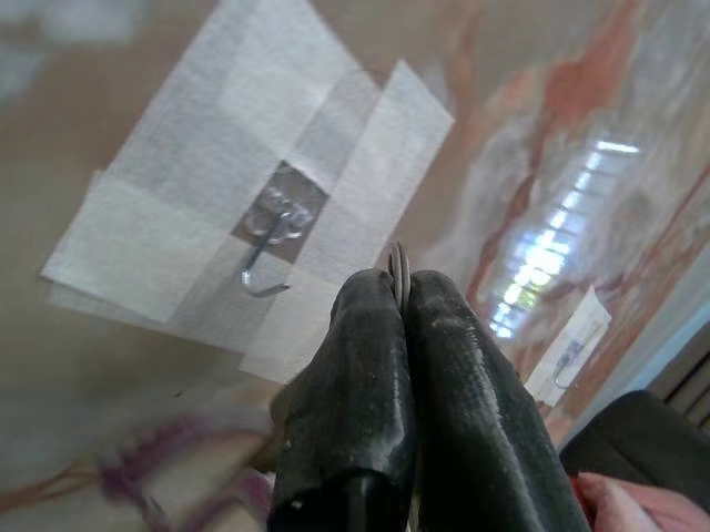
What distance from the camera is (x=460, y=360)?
6.3cm

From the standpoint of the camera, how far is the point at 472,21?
15.0 centimetres

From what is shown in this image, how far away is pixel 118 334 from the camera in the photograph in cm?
12.2

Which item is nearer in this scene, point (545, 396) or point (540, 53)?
point (540, 53)

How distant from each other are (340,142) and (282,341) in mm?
75

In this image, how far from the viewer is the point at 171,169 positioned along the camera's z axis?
111 mm

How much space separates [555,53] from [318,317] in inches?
5.88

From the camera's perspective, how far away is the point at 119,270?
114 mm

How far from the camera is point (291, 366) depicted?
0.573 ft

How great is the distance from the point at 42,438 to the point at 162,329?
0.142 ft

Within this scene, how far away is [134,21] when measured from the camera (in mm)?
93

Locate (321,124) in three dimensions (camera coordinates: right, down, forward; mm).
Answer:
(-10, -39, 131)

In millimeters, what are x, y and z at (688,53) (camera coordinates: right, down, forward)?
(212, -128, 286)

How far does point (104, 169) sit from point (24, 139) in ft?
0.051

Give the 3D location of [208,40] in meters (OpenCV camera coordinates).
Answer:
(-0.034, -0.050, 0.103)

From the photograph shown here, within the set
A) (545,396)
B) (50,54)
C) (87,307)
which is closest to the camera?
(50,54)

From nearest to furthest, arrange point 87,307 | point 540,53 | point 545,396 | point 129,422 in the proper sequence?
point 87,307
point 129,422
point 540,53
point 545,396

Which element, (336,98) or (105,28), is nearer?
(105,28)

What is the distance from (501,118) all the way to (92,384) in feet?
0.576

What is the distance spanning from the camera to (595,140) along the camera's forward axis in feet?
0.839

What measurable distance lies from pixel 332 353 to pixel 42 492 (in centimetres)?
12.6

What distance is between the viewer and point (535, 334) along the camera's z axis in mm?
337

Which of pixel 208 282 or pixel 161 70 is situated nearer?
pixel 161 70
